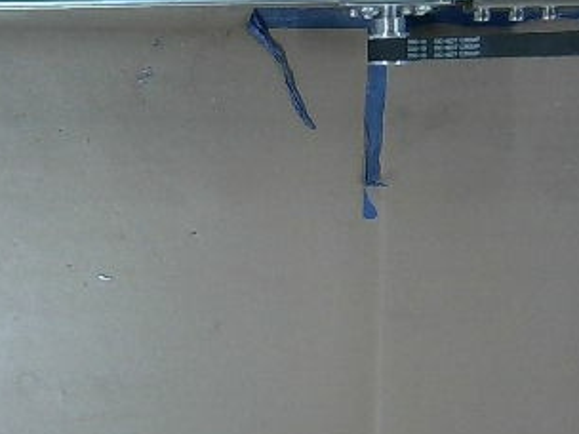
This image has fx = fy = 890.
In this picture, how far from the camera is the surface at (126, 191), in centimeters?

The surface at (126, 191) sits about 46.5 centimeters away.

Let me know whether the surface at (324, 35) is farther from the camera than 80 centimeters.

No.

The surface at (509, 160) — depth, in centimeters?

It's roughly 46.0 centimeters from the lens.

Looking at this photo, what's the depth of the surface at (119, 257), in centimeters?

Looks like 47.0 centimeters.

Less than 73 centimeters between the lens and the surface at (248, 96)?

Yes.

